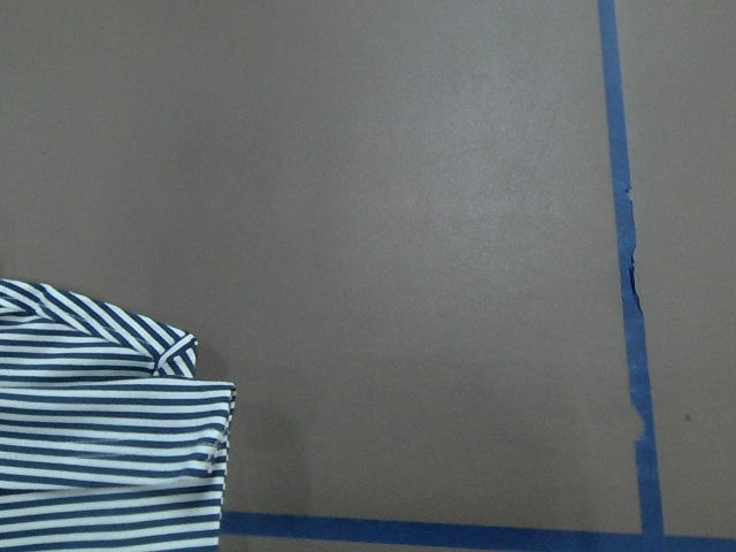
Compute the depth of pixel column 611, row 321 in camera coordinates. Answer in inches. Use a full sentence.

Pixel column 611, row 321 has a depth from the camera of 10.7 in.

For pixel column 675, row 454 and pixel column 238, row 121, whose distance to the camera is larger? Use a full sentence.

Of pixel column 675, row 454 and pixel column 238, row 121, the more remote from the camera is pixel column 238, row 121.

Looking at this photo, is pixel column 239, row 169 or pixel column 546, row 395 farther from where the picture was taken? Use a full sentence.

Between pixel column 239, row 169 and pixel column 546, row 395, the one lying at greater depth is pixel column 239, row 169.

Tell me the distance from the camera to pixel column 92, row 430. Answer in inches. Use a full sentence.

The camera is separated from pixel column 92, row 430 by 9.7 in.

